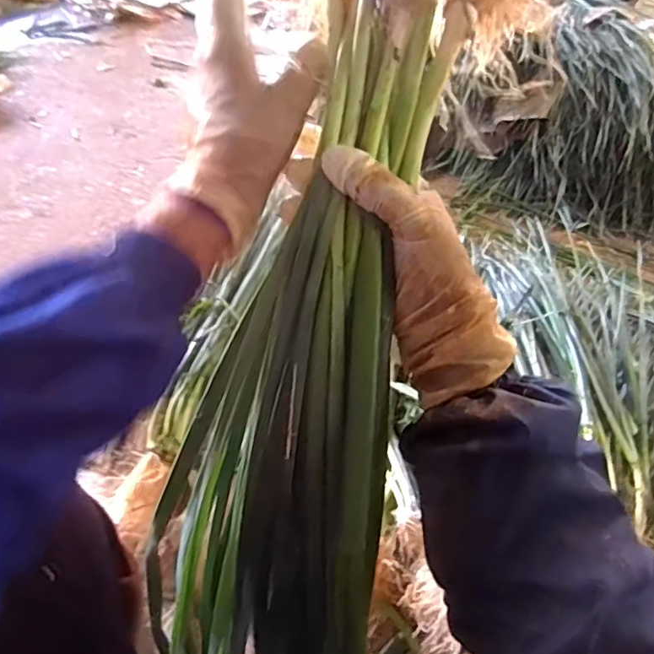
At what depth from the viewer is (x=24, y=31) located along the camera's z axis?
245.0cm

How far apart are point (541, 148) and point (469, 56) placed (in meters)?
0.34

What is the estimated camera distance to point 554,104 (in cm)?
164.3

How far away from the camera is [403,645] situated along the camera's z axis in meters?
0.76

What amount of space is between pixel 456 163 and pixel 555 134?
0.31m

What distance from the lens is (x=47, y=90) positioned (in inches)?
80.81

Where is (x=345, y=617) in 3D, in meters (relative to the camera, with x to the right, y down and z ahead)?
(0.013, 0.161, 0.325)

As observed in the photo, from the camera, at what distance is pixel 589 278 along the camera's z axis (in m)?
1.15

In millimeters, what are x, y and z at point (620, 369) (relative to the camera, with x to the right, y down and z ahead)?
(513, 72, 955)

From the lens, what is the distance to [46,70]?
7.213ft

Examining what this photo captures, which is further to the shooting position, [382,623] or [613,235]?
[613,235]

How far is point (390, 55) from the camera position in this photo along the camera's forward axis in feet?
1.11

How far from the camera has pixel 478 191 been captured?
1693 mm

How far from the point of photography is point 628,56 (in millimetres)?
1578

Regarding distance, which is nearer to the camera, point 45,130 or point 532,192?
point 532,192

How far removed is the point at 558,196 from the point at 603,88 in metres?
0.33

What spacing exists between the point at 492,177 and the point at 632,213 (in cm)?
41.7

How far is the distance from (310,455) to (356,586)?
0.08 metres

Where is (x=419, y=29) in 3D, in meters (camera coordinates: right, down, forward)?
(0.056, -0.174, 0.333)

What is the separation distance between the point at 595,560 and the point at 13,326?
0.29 meters

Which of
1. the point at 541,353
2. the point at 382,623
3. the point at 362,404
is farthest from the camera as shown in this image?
the point at 541,353

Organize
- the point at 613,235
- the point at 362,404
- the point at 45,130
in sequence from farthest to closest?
the point at 45,130, the point at 613,235, the point at 362,404
